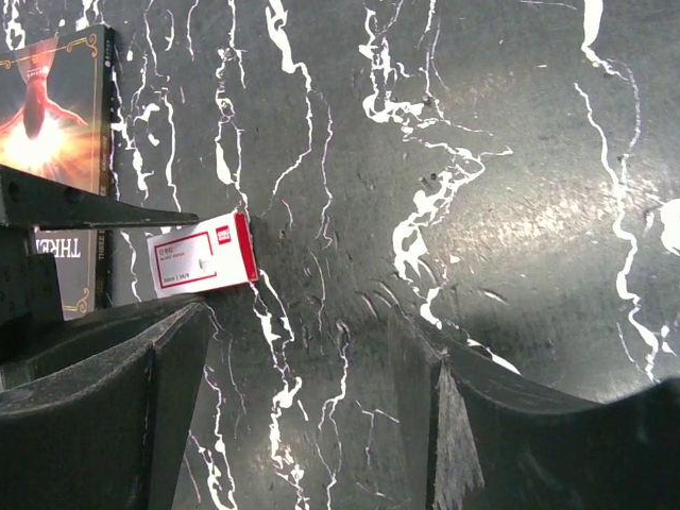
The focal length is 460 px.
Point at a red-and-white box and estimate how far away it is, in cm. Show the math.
Location: (201, 255)
Edges: (195, 225), (208, 289)
Size in pixels = sqrt((208 - 195)^2 + (289 - 225)^2) = 65 px
Actual size: about 3.8 cm
Distance = focal length * actual size / size in pixels = 460 * 3.8 / 65 = 26.9 cm
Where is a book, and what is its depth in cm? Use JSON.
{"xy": [38, 130], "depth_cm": 35.0}
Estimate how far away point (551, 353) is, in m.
0.192
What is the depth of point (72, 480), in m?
0.067
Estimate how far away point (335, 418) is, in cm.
23.8
